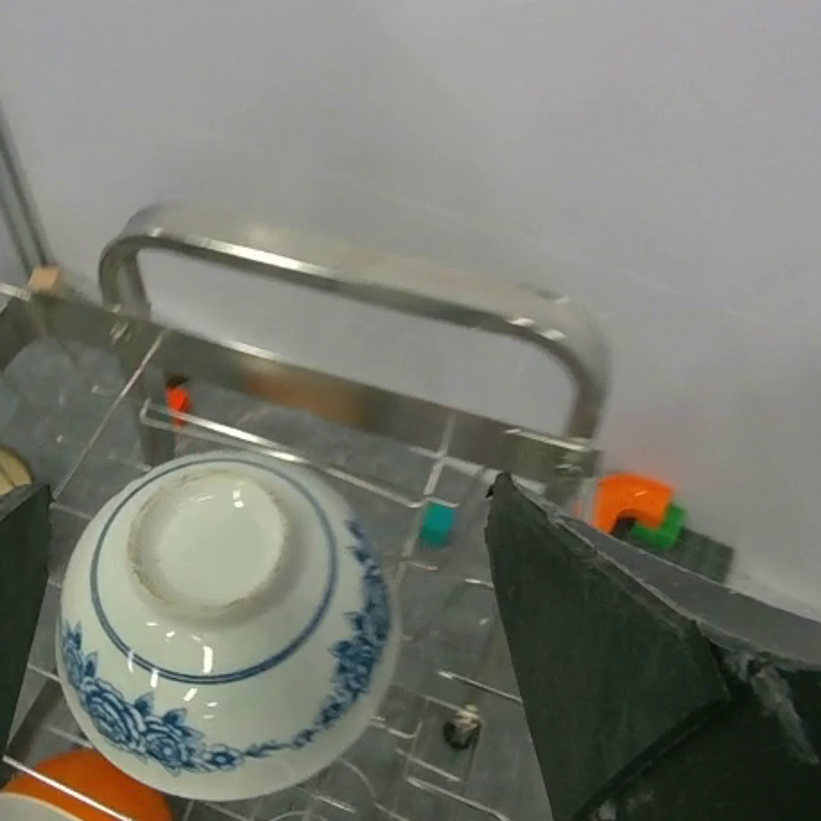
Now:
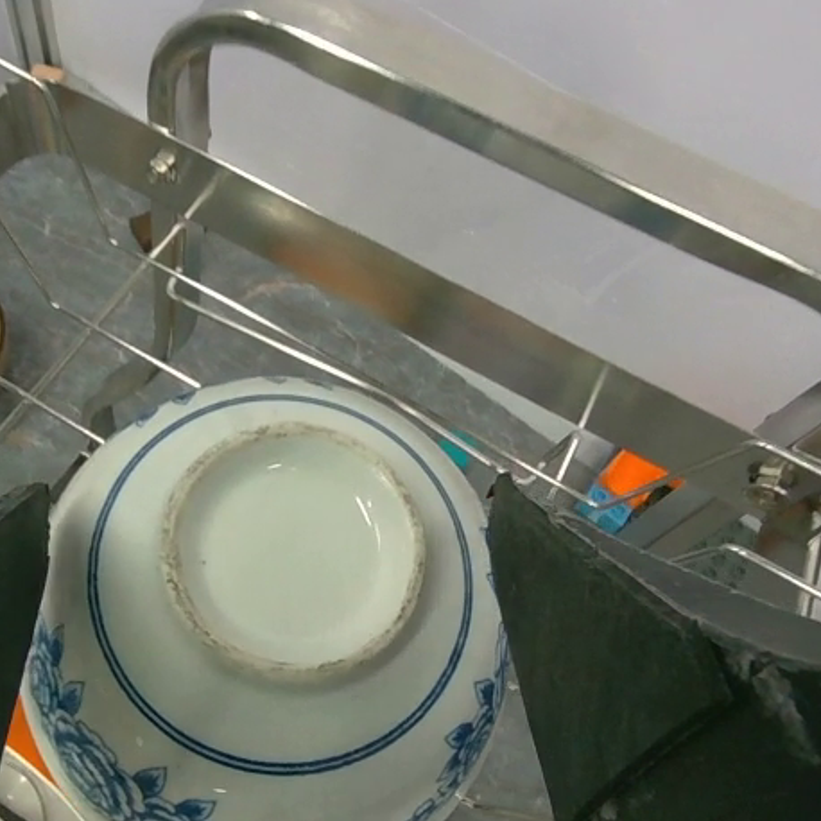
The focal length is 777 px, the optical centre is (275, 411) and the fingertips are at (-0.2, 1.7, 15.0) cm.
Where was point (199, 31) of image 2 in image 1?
[126, 242]
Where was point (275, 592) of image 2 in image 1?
[201, 575]
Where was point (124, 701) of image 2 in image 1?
[121, 657]
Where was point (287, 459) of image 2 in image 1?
[202, 492]
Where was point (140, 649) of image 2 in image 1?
[124, 626]
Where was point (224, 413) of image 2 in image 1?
[166, 476]
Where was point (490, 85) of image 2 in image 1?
[300, 244]
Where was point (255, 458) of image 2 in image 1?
[182, 495]
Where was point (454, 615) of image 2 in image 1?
[322, 570]
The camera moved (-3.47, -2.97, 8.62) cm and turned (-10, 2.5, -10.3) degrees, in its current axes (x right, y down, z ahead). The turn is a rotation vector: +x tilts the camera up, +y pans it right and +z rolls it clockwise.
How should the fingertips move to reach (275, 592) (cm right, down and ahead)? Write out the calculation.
Match in image 1: (201, 575)
Lens distortion: small
Without the rotation = (201, 575) rotated by (10, -2.5, 10.3) degrees = (153, 420)
Shift in y = 420 - 592 = -172 px
Pixels from centre = 420 - 411 = 9 px
Depth = (focal length · move down - pixels from centre · move ahead) / shift = (777 · (-2.97) - 9 · 8.62) / (-172) = (-2307.69 - 77.58) / (-172) = -2385.27 / (-172) = 13.9 cm
Right of the camera = (x - centre x) · depth / focal length = (275 - 275) · 13.9 / 777 = 0.0 cm
Down from the camera = (y - centre y) · depth / focal length = (592 - 411) · 13.9 / 777 = 3.2 cm
From the fingertips = (right, down, depth) - fingertips = (0.0, 3.2, 13.9) - (-0.2, 1.7, 15.0) = (0.2, 1.5, -1.1) cm
Between the fingers? yes
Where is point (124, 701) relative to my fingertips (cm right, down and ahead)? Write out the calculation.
Match in image 1: (121, 657)
Lens distortion: small
Without the rotation = (121, 657) rotated by (10, -2.5, 10.3) degrees = (63, 483)
Shift in y = 483 - 701 = -218 px
Pixels from centre = 483 - 411 = 72 px
Depth = (focal length · move down - pixels from centre · move ahead) / shift = (777 · (-2.97) - 72 · 8.62) / (-218) = (-2307.69 - 620.64) / (-218) = -2928.33 / (-218) = 13.4 cm
Right of the camera = (x - centre x) · depth / focal length = (124 - 275) · 13.4 / 777 = -2.6 cm
Down from the camera = (y - centre y) · depth / focal length = (701 - 411) · 13.4 / 777 = 5.0 cm
From the fingertips = (right, down, depth) - fingertips = (-2.6, 5.0, 13.4) - (-0.2, 1.7, 15.0) = (-2.4, 3.3, -1.6) cm
Between the fingers? maybe
